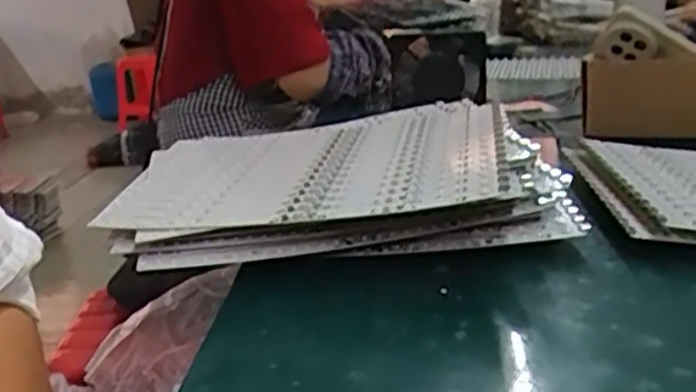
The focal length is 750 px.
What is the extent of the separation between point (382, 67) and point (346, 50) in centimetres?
6.8

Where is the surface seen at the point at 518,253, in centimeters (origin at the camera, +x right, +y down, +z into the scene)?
(11.7, 3.9, 51.0)

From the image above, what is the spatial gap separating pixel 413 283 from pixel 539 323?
0.319 ft

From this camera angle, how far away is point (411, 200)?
1.587ft

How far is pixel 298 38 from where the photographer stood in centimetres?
114.4

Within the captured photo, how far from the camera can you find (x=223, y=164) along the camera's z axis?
2.347 feet

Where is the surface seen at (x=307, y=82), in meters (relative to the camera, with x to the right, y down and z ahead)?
(-0.065, -0.181, 1.186)

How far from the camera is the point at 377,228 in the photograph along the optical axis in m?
0.521

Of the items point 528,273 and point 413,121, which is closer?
point 528,273

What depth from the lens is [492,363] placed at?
38.2 centimetres

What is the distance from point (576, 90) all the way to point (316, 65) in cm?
44.3

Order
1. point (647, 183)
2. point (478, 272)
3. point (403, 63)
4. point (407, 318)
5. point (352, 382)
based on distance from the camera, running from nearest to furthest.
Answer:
point (352, 382)
point (407, 318)
point (478, 272)
point (647, 183)
point (403, 63)

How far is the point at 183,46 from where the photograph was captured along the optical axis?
1.229 meters

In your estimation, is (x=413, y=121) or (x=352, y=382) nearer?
(x=352, y=382)

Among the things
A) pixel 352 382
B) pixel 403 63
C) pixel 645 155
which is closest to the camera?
pixel 352 382

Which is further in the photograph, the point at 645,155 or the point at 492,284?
the point at 645,155

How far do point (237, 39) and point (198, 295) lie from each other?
58.0cm

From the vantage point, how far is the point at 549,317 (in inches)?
16.96

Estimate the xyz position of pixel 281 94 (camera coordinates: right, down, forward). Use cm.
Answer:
(-10.8, -16.6, 121.7)

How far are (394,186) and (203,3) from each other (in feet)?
2.632

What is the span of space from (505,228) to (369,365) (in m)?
0.181

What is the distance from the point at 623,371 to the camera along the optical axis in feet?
1.204

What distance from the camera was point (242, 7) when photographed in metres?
1.184
